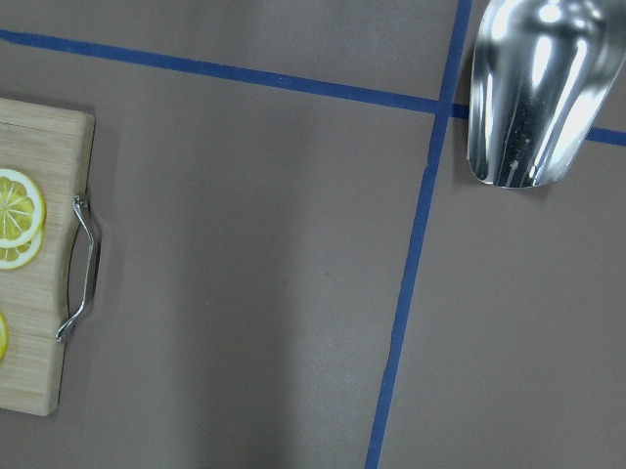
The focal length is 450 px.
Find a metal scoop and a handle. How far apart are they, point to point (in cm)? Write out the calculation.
Metal scoop: pixel (549, 56), depth ≈ 30.2 cm
Handle: pixel (81, 204), depth ≈ 33.9 cm
Gap across the image ≈ 34.6 cm
Depth gap = 33.9 - 30.2 = 3.7 cm
Distance = √(gap across the image² + depth gap²) = √(34.6² + 3.7²) = 34.8 cm
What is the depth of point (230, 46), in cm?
33.4
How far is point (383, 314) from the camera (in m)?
0.344
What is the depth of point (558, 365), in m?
0.341
